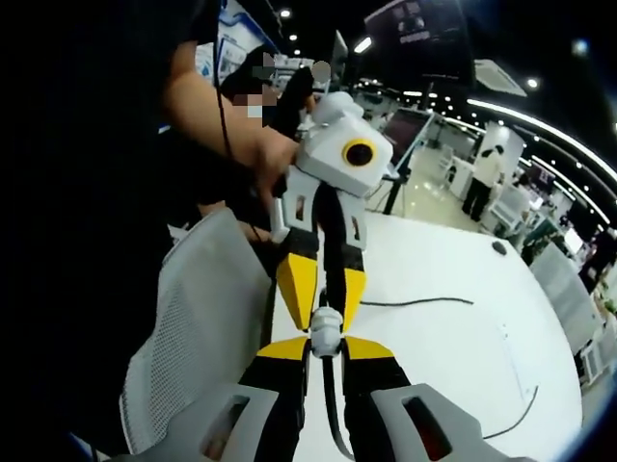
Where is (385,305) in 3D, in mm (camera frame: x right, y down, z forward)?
(140, 137, 391)

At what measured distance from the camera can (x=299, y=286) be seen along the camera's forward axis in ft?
0.428

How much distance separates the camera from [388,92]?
4314 millimetres

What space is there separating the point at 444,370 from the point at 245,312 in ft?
1.294

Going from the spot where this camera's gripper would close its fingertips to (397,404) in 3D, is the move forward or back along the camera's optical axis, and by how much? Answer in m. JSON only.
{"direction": "back", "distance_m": 0.082}

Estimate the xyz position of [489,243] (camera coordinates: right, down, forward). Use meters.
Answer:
(0.802, 0.021, 0.703)

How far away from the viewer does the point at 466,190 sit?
307.3 centimetres

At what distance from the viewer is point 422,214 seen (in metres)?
2.565

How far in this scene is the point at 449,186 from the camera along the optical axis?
359.3 centimetres

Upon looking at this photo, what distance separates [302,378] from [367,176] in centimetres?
15.2

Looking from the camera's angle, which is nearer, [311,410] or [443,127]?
[311,410]

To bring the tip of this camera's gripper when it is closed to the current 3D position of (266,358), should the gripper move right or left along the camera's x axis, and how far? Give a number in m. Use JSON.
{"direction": "left", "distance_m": 0.026}

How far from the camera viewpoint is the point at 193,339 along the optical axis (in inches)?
8.13

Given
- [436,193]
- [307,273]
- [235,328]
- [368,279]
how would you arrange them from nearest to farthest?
[307,273] → [235,328] → [368,279] → [436,193]

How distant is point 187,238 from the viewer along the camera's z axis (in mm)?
238

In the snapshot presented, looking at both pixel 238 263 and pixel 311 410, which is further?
pixel 238 263

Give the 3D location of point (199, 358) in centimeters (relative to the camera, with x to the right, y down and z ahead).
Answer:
(-15.6, 15.7, 20.2)

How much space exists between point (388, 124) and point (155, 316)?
37.49 inches

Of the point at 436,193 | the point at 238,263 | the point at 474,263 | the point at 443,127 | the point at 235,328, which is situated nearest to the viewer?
the point at 235,328

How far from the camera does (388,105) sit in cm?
447.9

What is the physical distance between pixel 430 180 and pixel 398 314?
4422 millimetres

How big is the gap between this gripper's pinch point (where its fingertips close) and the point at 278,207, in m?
0.095

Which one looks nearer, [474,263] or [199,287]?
[199,287]

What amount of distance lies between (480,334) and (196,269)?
60.9cm

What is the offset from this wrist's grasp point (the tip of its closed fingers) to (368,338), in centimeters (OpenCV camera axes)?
(8.8, 11.6, 20.3)

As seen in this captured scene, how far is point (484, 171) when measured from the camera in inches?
91.29

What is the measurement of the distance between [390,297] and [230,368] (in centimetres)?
34.1
